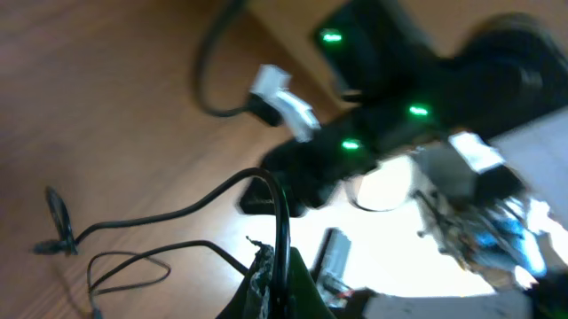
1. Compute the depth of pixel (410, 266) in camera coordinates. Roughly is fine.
2145 mm.
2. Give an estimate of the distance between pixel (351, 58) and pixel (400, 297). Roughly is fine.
338 mm.
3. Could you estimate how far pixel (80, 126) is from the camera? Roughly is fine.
418 mm.
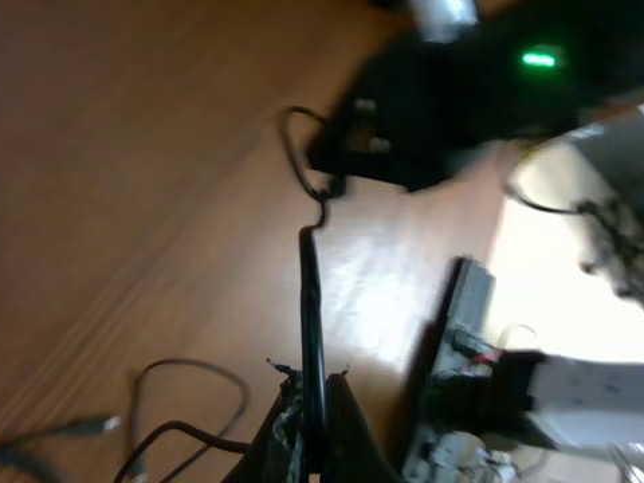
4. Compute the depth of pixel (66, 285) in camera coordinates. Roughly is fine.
367 mm.
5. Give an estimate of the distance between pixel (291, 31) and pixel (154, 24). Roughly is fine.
174 mm.
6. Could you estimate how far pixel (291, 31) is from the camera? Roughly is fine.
560 mm.
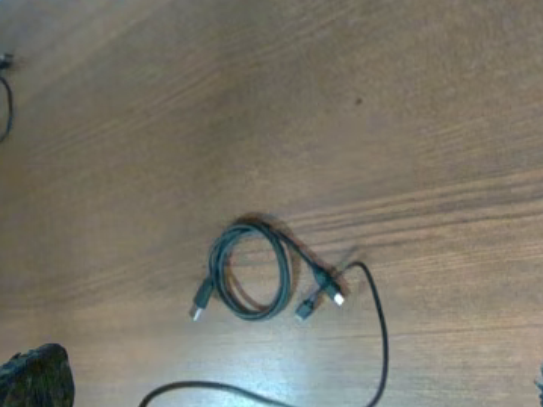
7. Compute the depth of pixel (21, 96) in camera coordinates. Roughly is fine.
667 mm.
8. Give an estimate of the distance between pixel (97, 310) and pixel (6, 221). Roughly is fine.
224 mm.
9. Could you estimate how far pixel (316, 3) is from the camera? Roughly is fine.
385 mm.
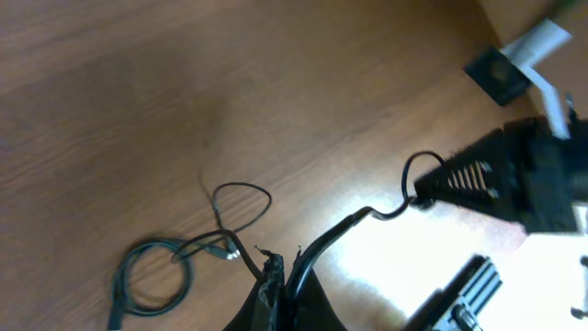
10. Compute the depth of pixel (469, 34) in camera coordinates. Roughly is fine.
628 mm.
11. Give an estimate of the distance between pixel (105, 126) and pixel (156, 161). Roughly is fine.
74 mm.
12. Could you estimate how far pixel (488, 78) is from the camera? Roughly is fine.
207 mm.
